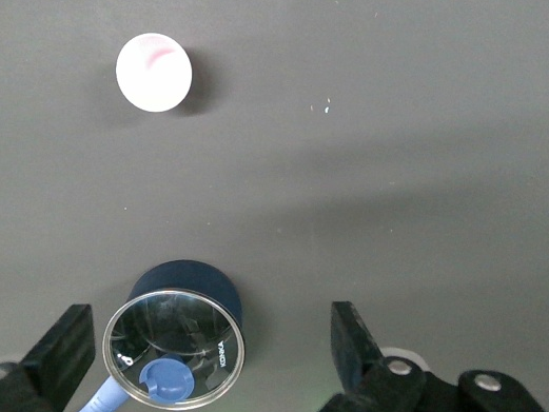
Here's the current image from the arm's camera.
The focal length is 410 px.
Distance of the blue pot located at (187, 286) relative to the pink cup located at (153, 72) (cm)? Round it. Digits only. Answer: 26
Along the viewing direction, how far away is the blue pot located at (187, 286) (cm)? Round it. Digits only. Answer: 49
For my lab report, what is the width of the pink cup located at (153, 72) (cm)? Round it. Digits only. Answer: 8
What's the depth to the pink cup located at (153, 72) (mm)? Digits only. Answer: 478
